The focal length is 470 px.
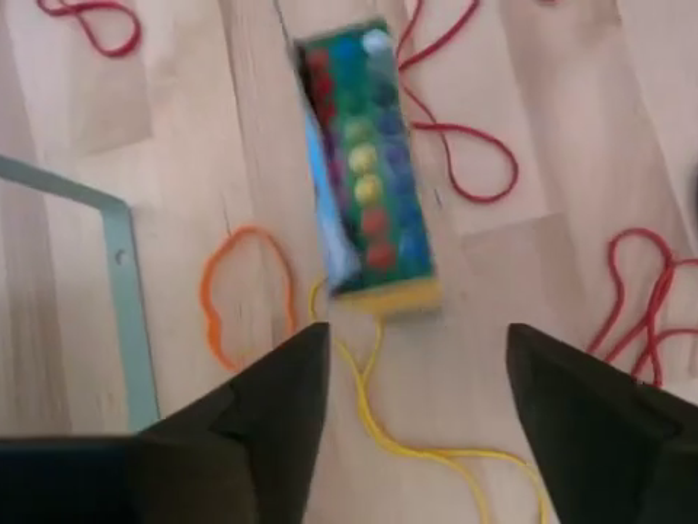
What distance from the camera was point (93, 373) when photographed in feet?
0.785

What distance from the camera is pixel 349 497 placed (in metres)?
0.204

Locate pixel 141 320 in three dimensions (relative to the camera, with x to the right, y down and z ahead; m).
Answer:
(-0.101, 0.029, 0.236)

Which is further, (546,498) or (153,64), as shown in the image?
(153,64)

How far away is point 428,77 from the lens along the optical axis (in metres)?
0.219

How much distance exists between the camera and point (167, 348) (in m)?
0.232

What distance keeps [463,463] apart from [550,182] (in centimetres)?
12.7

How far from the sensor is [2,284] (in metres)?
0.258

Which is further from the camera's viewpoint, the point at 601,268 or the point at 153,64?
the point at 153,64

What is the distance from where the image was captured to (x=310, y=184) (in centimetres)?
22.6

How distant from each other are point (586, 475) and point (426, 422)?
13.2 cm

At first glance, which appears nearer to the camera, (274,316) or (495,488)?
(495,488)

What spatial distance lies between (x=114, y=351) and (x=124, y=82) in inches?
5.50

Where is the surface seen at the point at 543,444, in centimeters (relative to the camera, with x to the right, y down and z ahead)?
(3.8, 3.5, 8.8)

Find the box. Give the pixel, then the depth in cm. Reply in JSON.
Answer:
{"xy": [362, 166], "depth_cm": 12.4}

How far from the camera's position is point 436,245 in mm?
209

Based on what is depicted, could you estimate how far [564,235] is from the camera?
7.76 inches

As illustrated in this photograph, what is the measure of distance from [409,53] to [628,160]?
0.111 m
